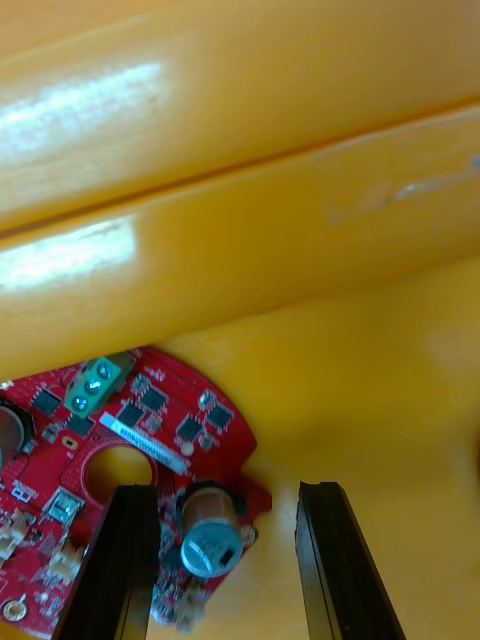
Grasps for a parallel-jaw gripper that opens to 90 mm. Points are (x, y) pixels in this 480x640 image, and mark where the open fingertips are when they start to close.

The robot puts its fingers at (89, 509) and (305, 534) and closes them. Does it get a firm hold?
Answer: Yes

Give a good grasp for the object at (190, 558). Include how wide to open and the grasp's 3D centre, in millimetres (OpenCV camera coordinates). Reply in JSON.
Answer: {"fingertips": [[138, 529], [270, 501]], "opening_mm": 38, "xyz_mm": [-7, 58, 111]}

